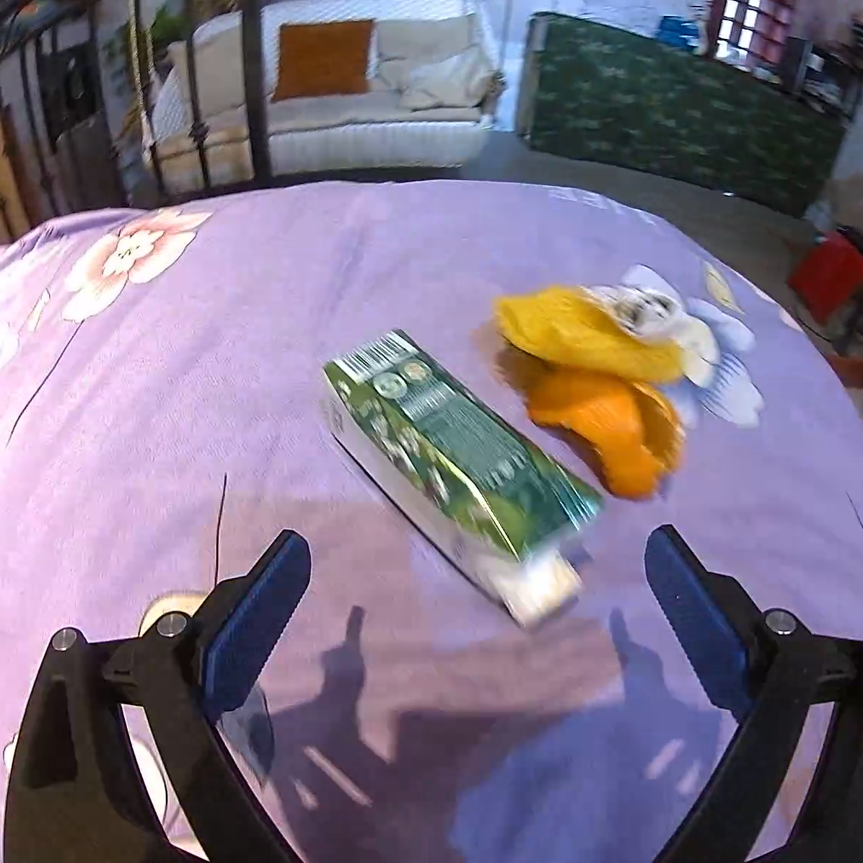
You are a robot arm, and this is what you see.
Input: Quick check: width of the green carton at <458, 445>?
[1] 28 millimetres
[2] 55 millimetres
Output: [2]
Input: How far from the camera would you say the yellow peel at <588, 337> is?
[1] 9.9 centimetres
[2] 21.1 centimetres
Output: [2]
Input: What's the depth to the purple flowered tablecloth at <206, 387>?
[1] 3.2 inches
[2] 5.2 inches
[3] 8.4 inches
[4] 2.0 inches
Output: [3]
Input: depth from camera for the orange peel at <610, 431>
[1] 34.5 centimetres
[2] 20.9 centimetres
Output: [2]
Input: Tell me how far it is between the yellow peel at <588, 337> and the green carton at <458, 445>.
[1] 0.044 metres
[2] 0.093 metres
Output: [2]
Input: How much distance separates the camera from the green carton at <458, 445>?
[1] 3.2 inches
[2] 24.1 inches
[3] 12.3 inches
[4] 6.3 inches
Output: [4]
